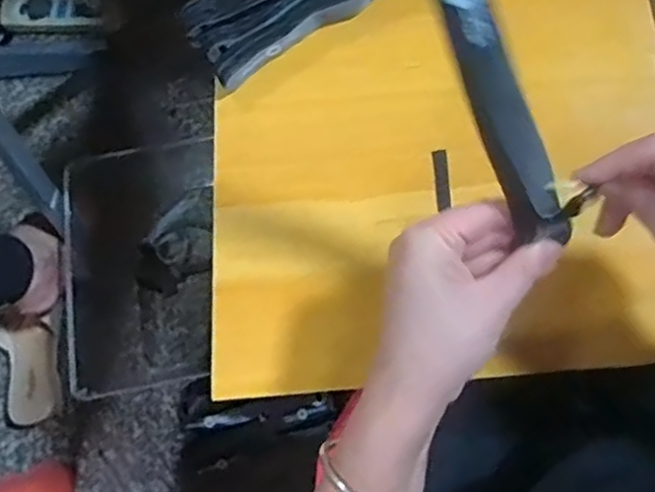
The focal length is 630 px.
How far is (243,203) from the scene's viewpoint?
0.437 meters

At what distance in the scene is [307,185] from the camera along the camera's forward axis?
43.3cm

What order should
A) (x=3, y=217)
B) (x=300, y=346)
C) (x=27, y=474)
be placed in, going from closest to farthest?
(x=300, y=346) < (x=27, y=474) < (x=3, y=217)

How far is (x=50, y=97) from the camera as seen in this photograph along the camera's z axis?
1.001 metres

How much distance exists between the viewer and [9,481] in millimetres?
901

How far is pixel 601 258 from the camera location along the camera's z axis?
15.36 inches

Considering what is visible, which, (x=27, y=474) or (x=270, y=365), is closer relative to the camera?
(x=270, y=365)

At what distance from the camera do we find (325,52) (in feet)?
1.469

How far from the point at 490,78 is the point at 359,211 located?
17.2 cm

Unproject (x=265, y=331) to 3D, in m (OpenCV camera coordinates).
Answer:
(-0.037, 0.051, 0.420)

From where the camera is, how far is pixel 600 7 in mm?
423

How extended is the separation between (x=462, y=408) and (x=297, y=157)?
211mm

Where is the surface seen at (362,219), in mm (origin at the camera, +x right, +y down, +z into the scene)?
(25, -20, 423)

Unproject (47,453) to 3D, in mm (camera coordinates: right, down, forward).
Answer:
(-367, 266, 958)

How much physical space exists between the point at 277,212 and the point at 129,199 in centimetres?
67.7

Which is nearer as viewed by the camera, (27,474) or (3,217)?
(27,474)

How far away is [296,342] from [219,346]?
0.050m

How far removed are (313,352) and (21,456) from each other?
27.94 inches

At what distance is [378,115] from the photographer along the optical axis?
43.5 centimetres

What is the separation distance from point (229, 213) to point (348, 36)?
15.2cm

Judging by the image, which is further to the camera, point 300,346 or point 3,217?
point 3,217

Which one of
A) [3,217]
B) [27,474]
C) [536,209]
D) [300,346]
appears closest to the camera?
[536,209]

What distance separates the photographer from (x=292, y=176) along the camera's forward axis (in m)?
0.436
